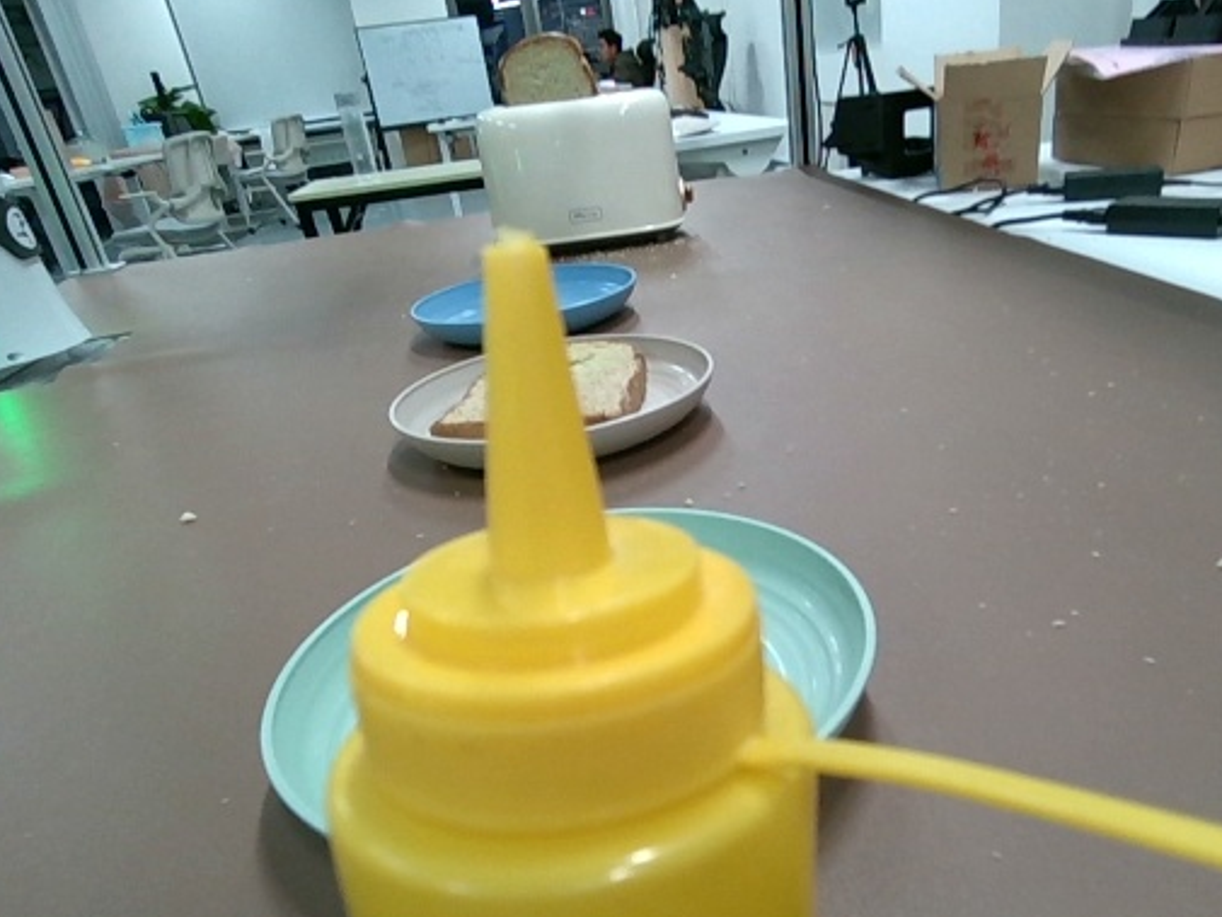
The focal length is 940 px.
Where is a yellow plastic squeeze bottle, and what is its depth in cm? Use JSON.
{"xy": [581, 886], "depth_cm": 7.7}
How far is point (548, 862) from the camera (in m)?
0.078
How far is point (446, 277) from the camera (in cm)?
107.2
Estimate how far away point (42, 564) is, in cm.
48.2
